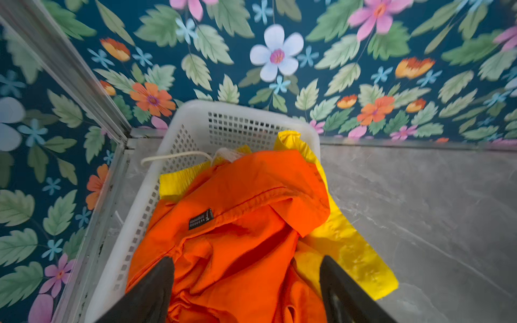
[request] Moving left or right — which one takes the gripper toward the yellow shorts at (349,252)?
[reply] Right.
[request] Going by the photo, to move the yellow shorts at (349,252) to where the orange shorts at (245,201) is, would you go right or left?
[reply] Left.
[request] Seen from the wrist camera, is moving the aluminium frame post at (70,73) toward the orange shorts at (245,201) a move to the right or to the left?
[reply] Right.
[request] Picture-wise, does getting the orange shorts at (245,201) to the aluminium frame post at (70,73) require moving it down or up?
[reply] Up.
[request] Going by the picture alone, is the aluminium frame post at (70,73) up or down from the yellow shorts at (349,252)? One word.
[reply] Up.
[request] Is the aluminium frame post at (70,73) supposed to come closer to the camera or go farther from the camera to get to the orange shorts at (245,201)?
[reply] Closer.
